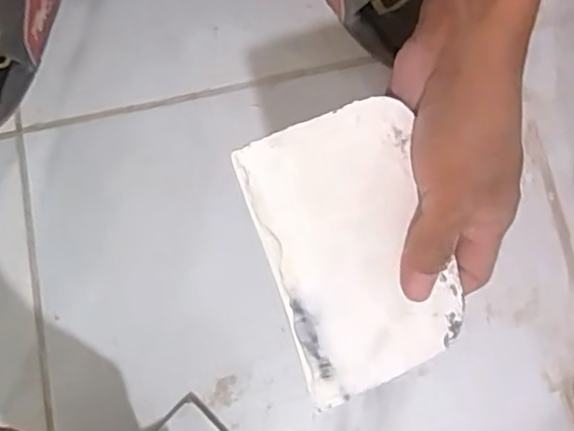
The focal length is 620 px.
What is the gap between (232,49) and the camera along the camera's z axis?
1.632 ft

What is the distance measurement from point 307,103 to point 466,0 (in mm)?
221

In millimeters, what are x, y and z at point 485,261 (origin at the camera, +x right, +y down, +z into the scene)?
(102, 24, 322)

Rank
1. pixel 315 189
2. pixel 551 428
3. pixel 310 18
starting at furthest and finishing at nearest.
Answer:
pixel 310 18, pixel 551 428, pixel 315 189

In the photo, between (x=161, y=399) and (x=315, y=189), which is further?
(x=161, y=399)

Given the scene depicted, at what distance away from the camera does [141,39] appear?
506 millimetres

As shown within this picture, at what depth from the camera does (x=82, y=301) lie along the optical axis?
1.518 feet

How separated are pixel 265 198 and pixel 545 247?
267mm

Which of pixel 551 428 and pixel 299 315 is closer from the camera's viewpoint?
pixel 299 315

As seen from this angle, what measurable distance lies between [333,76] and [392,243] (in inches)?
8.56

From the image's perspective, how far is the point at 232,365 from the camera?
45.3 centimetres

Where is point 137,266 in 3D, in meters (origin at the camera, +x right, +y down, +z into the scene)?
(-0.112, 0.038, 0.466)

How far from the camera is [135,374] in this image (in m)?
0.450

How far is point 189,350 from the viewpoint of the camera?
1.492ft

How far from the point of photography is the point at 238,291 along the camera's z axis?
46.5 cm

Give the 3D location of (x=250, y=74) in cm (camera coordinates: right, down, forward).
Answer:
(-2.9, -11.2, 49.2)

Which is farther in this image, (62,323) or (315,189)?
(62,323)

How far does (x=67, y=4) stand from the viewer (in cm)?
51.7

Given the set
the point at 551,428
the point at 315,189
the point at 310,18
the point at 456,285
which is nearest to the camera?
the point at 315,189

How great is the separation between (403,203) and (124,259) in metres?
0.245

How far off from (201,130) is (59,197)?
12.1 cm

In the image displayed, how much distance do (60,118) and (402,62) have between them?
31.0 cm

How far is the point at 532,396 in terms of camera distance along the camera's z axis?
436 mm
